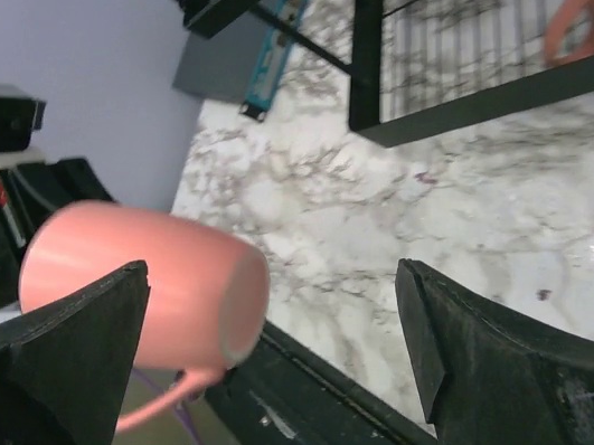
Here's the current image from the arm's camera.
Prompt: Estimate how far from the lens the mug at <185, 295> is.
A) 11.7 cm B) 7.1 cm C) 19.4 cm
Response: C)

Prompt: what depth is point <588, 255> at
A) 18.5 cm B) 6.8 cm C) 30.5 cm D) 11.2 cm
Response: C)

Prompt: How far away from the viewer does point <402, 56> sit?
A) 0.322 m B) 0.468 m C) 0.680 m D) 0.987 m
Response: B)

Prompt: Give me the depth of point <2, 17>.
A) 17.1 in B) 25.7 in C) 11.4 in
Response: B)

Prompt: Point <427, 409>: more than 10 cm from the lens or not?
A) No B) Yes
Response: B)

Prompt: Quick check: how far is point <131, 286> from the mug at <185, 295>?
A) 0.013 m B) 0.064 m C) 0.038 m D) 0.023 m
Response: B)

